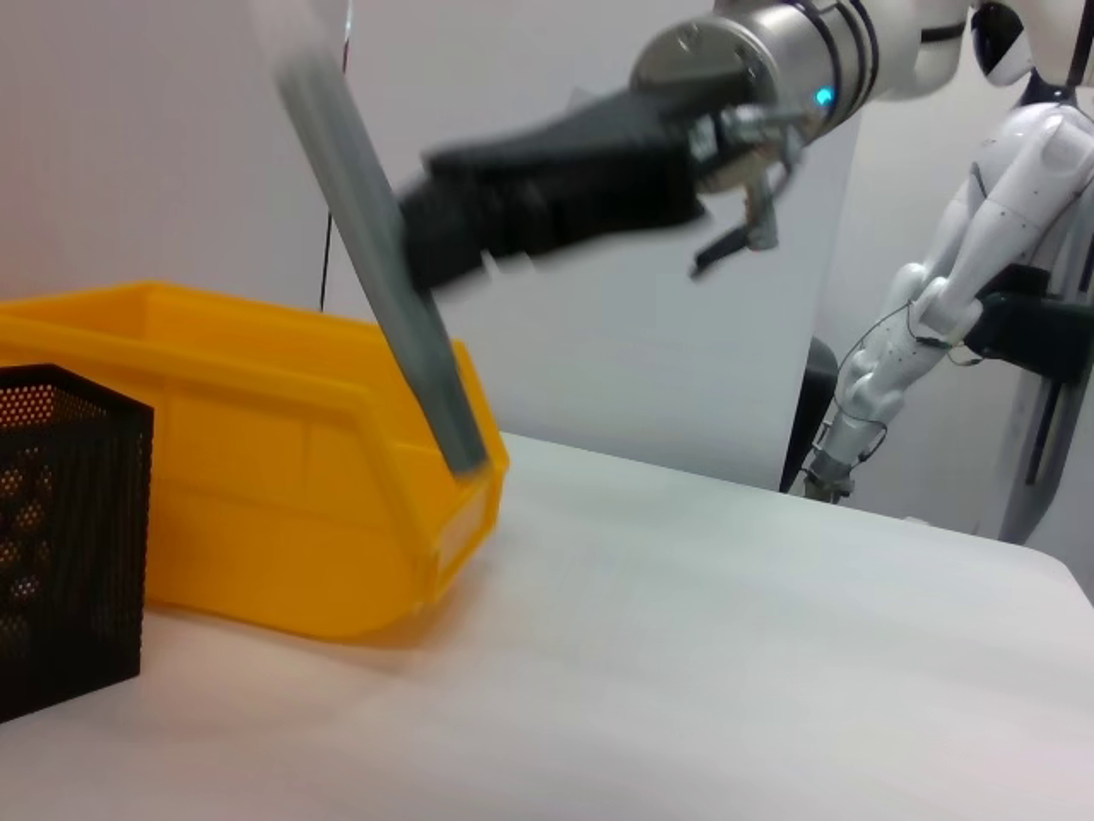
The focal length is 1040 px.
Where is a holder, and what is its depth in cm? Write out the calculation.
Pixel: (60, 532)
Opposite edges: (76, 377), (76, 696)
Apparent span = 696 - 377 = 319 px
Actual span ~ 12.2 cm
Depth = focal length * actual span / apparent span = 1040 * 12.2 / 319 = 39.8 cm
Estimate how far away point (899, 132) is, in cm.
227.8
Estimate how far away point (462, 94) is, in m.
0.816
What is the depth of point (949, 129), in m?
2.250
